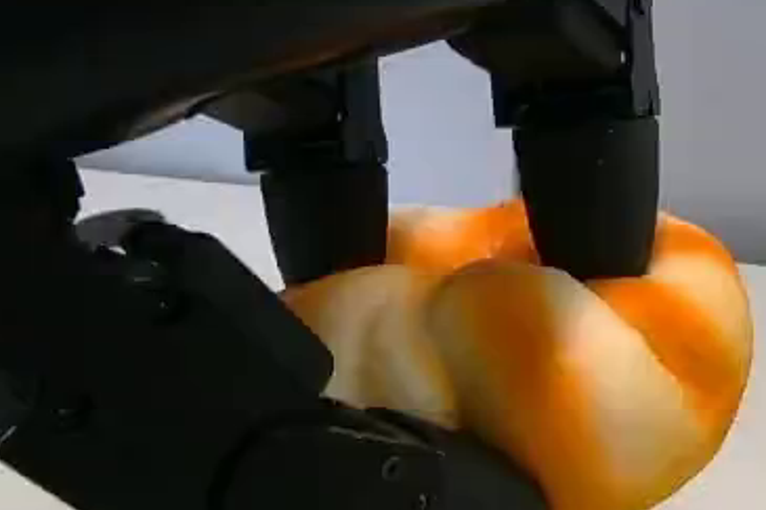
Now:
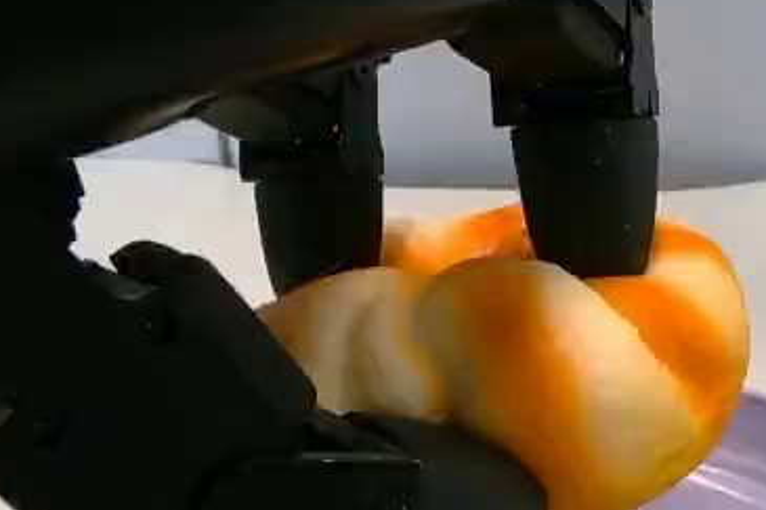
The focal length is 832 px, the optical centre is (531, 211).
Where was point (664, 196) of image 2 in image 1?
out of view
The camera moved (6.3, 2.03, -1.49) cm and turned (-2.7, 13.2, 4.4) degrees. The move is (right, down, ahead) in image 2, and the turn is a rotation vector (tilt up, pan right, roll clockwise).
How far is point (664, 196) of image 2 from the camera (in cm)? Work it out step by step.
Same point in image 1: out of view, so can't triangulate
Depth by eye ≈ 46.3 cm
